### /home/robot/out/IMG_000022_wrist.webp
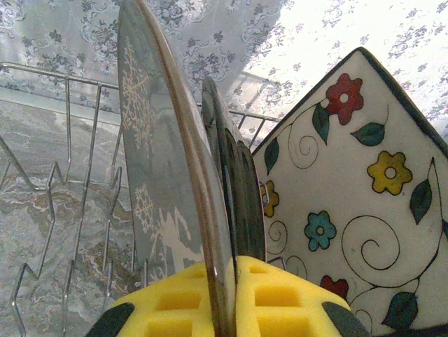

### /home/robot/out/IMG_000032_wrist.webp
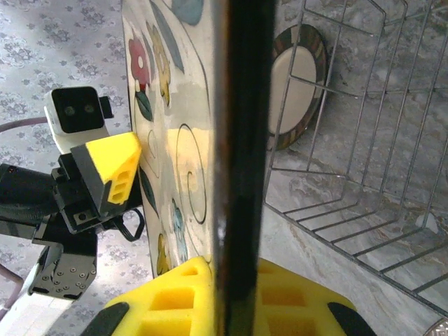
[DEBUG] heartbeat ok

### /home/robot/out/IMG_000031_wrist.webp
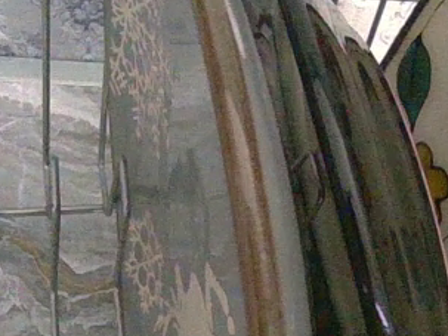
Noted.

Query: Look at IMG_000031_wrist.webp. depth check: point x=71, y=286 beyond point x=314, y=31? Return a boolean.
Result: true
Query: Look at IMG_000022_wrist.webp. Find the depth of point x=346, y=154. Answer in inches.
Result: about 9.7 in
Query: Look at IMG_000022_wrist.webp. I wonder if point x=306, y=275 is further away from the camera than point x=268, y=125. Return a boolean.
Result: false
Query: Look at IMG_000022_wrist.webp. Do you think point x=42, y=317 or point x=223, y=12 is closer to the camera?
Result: point x=42, y=317
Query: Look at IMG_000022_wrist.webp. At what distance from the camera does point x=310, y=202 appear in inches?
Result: about 10.8 in
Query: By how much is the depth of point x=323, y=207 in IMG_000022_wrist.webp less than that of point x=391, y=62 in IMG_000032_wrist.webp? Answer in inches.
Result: 2.9 in
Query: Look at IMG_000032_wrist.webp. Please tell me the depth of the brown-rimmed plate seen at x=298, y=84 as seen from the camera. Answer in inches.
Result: about 19.1 in
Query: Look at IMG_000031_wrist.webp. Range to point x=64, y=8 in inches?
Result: about 14.1 in
